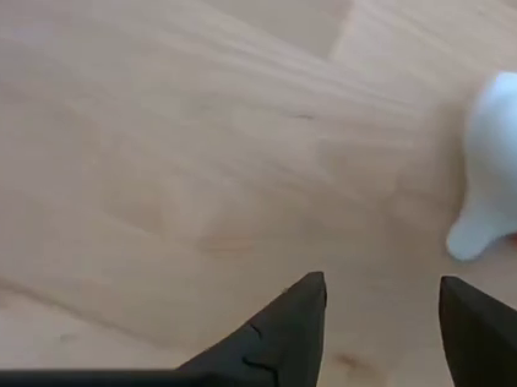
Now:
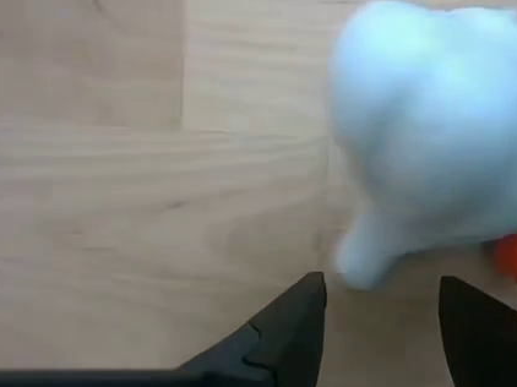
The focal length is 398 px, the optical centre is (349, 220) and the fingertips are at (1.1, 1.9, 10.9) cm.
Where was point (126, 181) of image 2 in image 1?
[269, 83]
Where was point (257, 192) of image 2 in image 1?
[368, 129]
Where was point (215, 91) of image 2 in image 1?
[367, 41]
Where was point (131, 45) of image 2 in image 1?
out of view
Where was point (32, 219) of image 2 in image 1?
[177, 86]
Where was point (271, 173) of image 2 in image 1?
[384, 119]
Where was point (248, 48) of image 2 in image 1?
[405, 20]
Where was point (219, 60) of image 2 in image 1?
[380, 20]
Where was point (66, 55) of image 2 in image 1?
out of view
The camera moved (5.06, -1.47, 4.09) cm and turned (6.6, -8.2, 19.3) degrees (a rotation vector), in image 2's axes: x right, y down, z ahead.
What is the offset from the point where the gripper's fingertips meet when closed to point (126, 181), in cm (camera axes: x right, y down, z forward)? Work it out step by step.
Match in image 1: (269, 83)
Lens distortion: small
With the camera's turn undone = (269, 83) rotated by (-6.6, 8.2, -19.3) degrees = (296, 157)
Disparity in x = 296 - 126 = 170 px
Pixels from centre = 296 - 349 = -53 px
Depth = (focal length · move right - pixels from centre · move ahead) / disparity = (398 · 5.06 - (-53) · 4.09) / 170 = (2013.88 - (-216.77)) / 170 = 2230.65 / 170 = 13.1 cm
Right of the camera = (x - centre x) · depth / focal length = (126 - 349) · 13.1 / 398 = -7.3 cm
Down from the camera = (y - centre y) · depth / focal length = (181 - 220) · 13.1 / 398 = -1.3 cm
Offset = (right, down, depth) - fingertips = (-7.3, -1.3, 13.1) - (1.1, 1.9, 10.9) = (-8.4, -3.2, 2.2) cm
Between the fingers? no
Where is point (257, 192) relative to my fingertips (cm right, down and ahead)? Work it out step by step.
Match in image 1: (368, 129)
Lens distortion: small
With the camera's turn undone = (368, 129) rotated by (-6.6, 8.2, -19.3) degrees = (400, 164)
Disparity in x = 400 - 257 = 143 px
Pixels from centre = 400 - 349 = 51 px
Depth = (focal length · move right - pixels from centre · move ahead) / disparity = (398 · 5.06 - 51 · 4.09) / 143 = (2013.88 - 208.59) / 143 = 1805.29 / 143 = 12.6 cm
Right of the camera = (x - centre x) · depth / focal length = (257 - 349) · 12.6 / 398 = -2.9 cm
Down from the camera = (y - centre y) · depth / focal length = (192 - 220) · 12.6 / 398 = -0.9 cm
Offset = (right, down, depth) - fingertips = (-2.9, -0.9, 12.6) - (1.1, 1.9, 10.9) = (-4.0, -2.8, 1.7) cm
Between the fingers? no
